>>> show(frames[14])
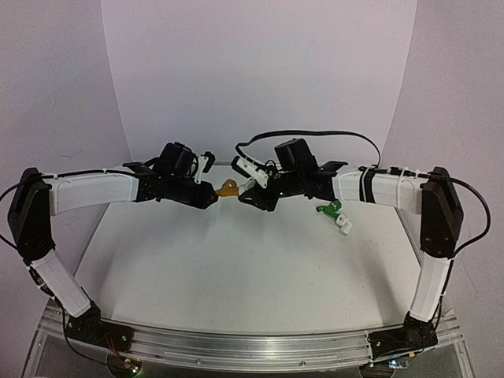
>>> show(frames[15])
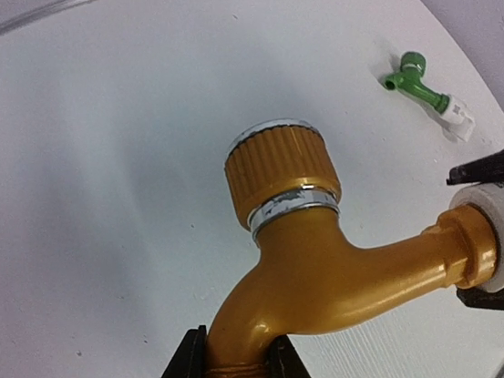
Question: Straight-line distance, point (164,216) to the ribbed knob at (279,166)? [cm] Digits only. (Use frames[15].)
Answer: 18.4

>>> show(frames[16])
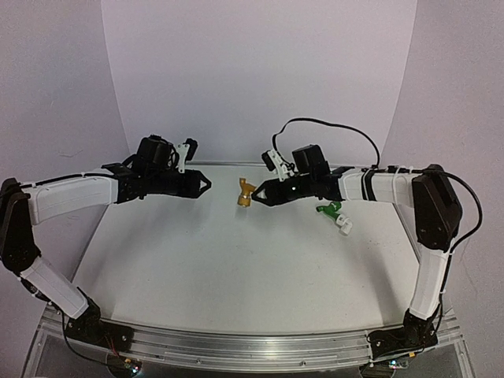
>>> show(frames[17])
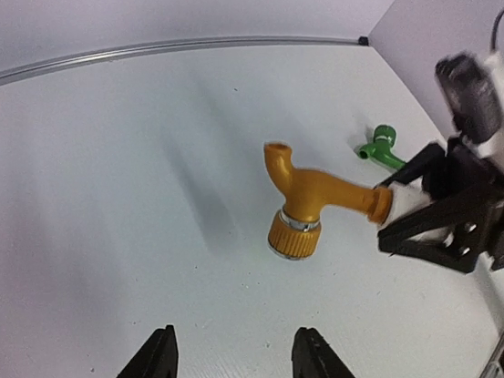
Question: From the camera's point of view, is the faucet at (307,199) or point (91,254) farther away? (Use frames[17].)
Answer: point (91,254)

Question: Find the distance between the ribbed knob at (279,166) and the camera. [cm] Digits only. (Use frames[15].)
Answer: 9.1

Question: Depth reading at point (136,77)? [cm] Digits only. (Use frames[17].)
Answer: 39.0

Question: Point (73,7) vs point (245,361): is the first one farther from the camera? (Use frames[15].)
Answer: yes

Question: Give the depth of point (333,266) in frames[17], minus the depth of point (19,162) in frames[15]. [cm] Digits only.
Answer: 13.1

